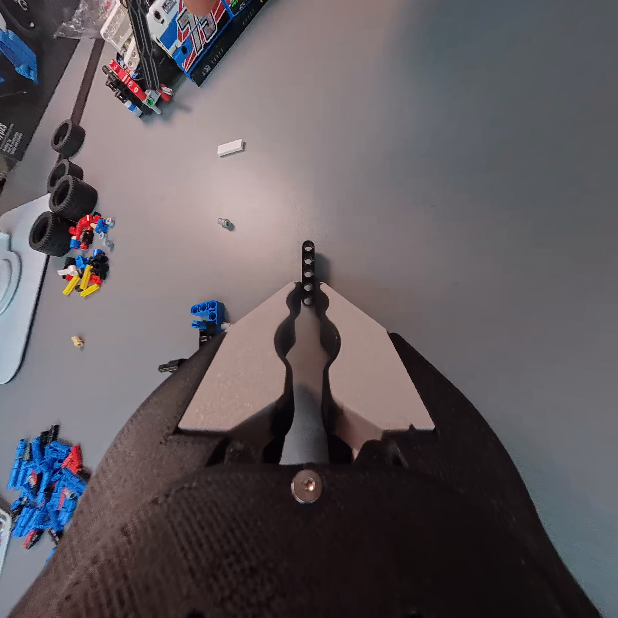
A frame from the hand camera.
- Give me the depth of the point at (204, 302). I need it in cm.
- approx. 18.0 centimeters
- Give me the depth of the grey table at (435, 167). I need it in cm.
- approx. 14.4 centimeters
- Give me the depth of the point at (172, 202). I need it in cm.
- approx. 23.0 centimeters
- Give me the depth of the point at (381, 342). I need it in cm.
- approx. 9.2 centimeters
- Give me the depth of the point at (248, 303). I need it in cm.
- approx. 17.5 centimeters
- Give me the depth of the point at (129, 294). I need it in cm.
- approx. 22.6 centimeters
